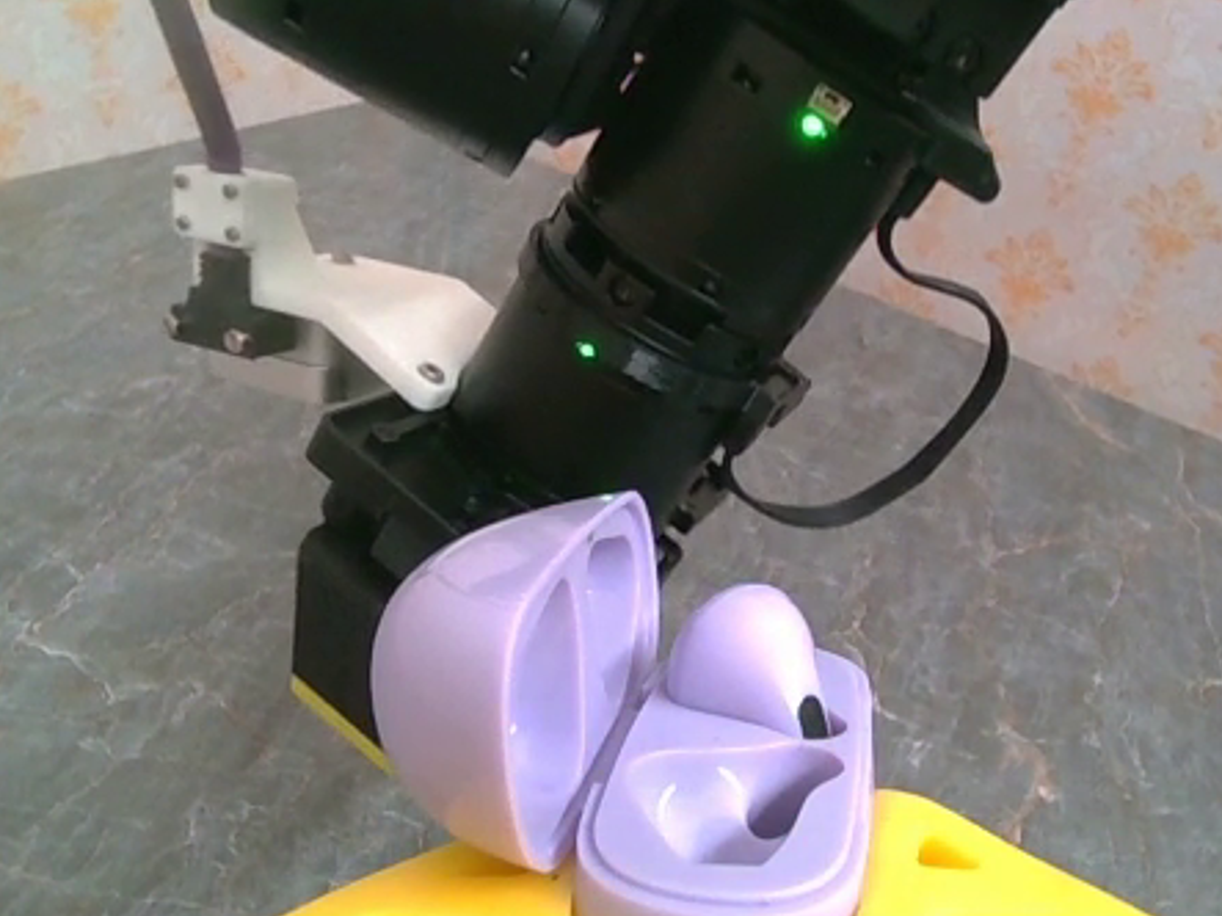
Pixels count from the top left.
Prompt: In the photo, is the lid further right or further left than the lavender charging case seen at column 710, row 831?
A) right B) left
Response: B

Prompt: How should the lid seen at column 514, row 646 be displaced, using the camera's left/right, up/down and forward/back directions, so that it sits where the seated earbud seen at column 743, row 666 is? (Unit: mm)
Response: right 16 mm; down 5 mm; forward 21 mm

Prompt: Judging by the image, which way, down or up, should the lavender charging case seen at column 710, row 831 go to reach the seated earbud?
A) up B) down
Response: A

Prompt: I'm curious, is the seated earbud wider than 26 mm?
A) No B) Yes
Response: A

